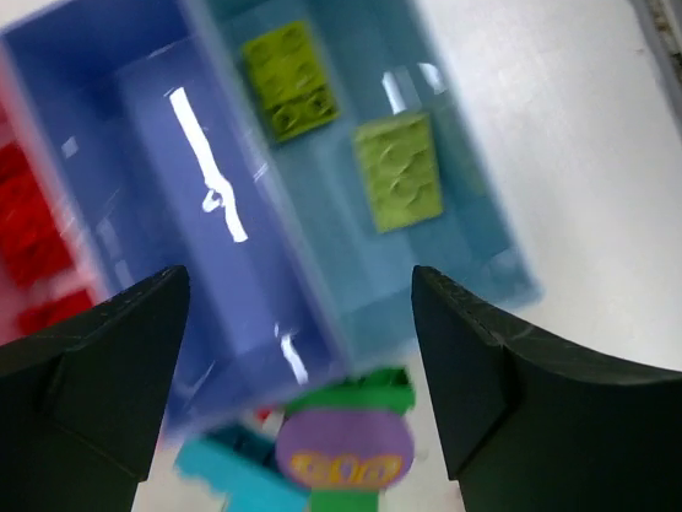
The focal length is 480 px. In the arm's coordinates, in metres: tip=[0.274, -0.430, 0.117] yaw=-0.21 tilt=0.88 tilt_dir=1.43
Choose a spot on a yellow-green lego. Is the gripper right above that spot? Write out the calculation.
Yellow-green lego: pixel (394, 146)
Where the gripper would land: (305, 267)
Offset right in the picture ≈ 0.036 m
Offset up in the picture ≈ 0.051 m
Picture right, in the arm's axes = (cos(yaw), sin(yaw)) = (cos(-0.21), sin(-0.21)) = (0.978, -0.208)
Picture up, in the arm's axes = (-sin(yaw), cos(yaw)) = (0.208, 0.978)
Move = offset right * picture right + offset up * picture up = 0.036 * (0.978, -0.208) + 0.051 * (0.208, 0.978) = (0.046, 0.042) m
Goal = tip + move = (0.274, -0.430) + (0.046, 0.042) = (0.320, -0.388) m
Distance to move = sqrt(0.046^2 + 0.042^2) = 0.062 m
Lined up (within 0.02 m)? 0.062 >= 0.02, so no
